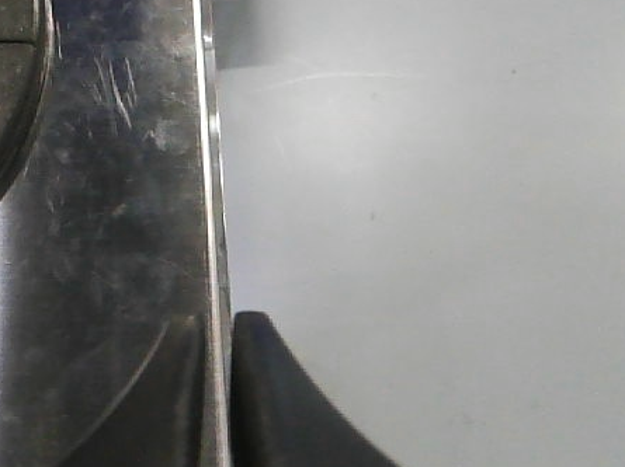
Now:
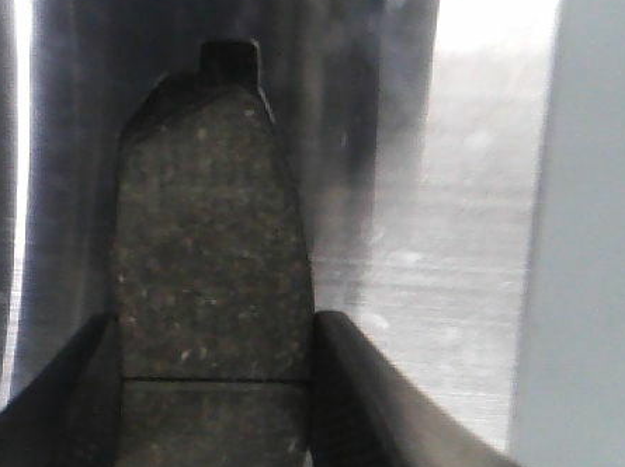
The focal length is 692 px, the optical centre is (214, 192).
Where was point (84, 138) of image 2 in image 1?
out of view
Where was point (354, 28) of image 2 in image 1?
out of view
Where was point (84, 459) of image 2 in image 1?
on the gripper
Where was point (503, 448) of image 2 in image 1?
[202, 92]
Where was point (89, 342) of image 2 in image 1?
on the gripper
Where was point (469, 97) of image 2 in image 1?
out of view
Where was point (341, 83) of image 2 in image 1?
out of view
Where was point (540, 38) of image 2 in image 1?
out of view
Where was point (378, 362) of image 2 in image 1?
on the gripper
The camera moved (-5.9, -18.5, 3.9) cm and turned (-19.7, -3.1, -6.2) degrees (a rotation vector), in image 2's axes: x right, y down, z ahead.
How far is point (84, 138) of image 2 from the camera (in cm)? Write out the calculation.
In image 1: out of view, so can't triangulate
Depth ≈ 18.2 cm
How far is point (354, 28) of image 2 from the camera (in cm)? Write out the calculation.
In image 1: out of view, so can't triangulate
Depth ≈ 17.2 cm
